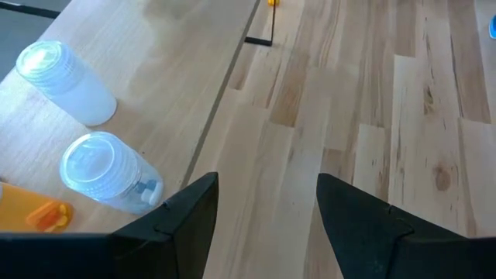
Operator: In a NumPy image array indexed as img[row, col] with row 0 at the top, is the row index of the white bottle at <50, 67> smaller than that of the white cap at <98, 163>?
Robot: Yes.
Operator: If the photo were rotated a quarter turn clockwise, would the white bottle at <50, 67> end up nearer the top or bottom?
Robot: Top.
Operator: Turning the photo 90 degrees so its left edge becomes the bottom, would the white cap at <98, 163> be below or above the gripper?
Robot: Below.
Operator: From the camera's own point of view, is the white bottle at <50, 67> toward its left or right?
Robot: Left.
